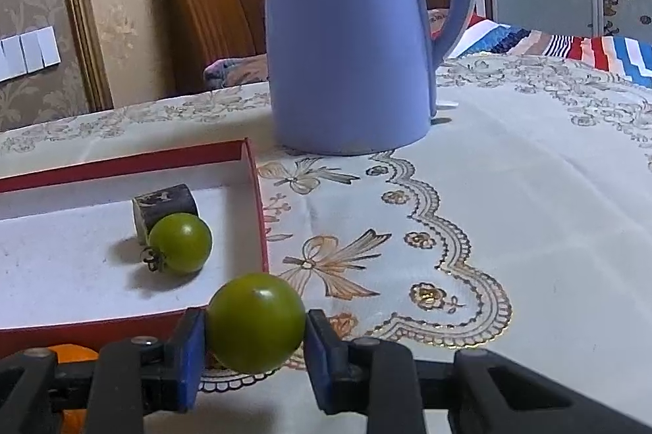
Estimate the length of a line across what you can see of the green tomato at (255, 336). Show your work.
Real span ≈ 2.9 cm
Endpoints: (255, 273), (255, 373)
Span in the image = 373 − 273 = 100 px
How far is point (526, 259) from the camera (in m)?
0.232
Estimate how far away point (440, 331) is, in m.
0.197
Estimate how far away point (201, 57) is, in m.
1.214
